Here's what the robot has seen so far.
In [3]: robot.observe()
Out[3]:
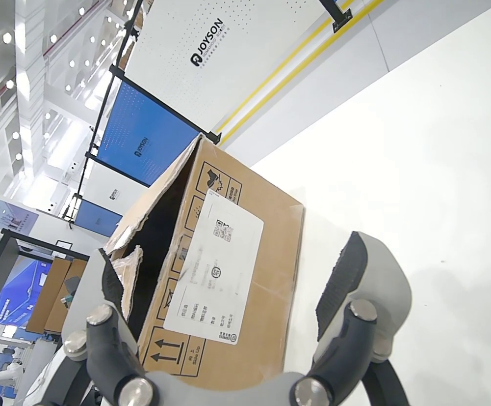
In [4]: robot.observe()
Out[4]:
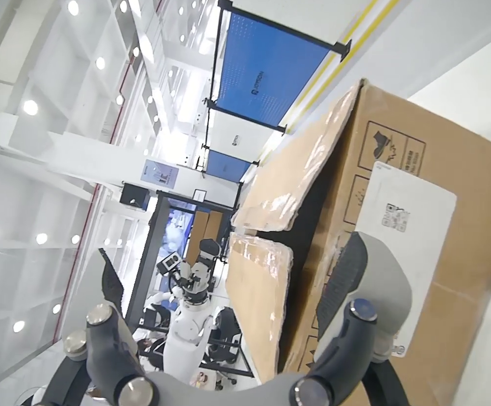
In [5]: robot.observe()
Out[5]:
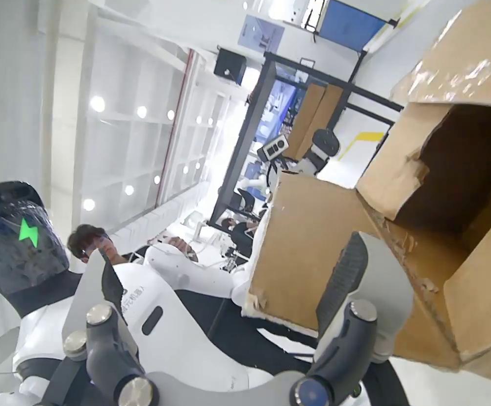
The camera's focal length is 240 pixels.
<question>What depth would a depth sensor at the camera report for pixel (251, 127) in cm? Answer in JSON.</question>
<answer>{"result_cm": 109.4}</answer>
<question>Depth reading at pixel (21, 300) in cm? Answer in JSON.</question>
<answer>{"result_cm": 42.2}</answer>
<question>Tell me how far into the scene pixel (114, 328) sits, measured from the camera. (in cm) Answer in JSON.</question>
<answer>{"result_cm": 6.9}</answer>
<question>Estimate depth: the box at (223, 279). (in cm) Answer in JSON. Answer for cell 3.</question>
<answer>{"result_cm": 21.3}</answer>
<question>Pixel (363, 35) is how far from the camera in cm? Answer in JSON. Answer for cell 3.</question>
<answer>{"result_cm": 143.0}</answer>
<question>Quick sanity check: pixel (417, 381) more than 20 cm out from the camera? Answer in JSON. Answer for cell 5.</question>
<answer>{"result": true}</answer>
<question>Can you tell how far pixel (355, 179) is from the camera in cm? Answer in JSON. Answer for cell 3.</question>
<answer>{"result_cm": 27.4}</answer>
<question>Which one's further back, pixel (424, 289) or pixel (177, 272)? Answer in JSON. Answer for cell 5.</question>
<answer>{"result": "pixel (177, 272)"}</answer>
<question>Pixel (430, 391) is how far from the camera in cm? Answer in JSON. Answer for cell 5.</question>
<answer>{"result_cm": 26.7}</answer>
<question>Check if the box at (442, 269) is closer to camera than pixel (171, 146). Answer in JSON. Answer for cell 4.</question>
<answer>{"result": true}</answer>
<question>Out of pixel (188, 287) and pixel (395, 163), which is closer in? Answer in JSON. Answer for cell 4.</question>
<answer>{"result": "pixel (395, 163)"}</answer>
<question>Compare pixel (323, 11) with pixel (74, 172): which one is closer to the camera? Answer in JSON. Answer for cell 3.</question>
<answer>{"result": "pixel (323, 11)"}</answer>
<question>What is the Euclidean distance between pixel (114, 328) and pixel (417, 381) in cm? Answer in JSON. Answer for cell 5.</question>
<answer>{"result_cm": 40.4}</answer>
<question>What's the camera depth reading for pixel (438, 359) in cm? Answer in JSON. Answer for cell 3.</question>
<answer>{"result_cm": 14.9}</answer>
